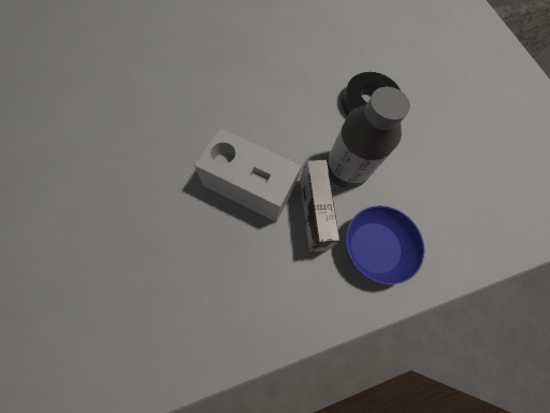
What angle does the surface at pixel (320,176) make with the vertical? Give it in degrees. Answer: 90
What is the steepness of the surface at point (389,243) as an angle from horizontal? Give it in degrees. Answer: 0
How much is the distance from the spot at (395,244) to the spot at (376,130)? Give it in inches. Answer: 4.8
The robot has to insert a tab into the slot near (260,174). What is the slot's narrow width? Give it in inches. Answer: 0.4
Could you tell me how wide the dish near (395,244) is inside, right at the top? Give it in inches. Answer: 2.8
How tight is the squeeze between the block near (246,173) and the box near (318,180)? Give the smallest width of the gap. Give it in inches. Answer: 0.2
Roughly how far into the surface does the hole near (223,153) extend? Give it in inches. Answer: 0.7
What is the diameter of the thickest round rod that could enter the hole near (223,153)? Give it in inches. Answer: 0.9
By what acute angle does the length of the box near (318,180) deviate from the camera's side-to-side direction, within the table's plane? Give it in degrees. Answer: 85
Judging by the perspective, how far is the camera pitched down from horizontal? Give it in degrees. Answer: 70
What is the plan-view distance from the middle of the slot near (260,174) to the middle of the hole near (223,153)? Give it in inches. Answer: 1.6
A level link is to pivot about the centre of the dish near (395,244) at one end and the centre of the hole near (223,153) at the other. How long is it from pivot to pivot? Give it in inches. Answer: 6.7
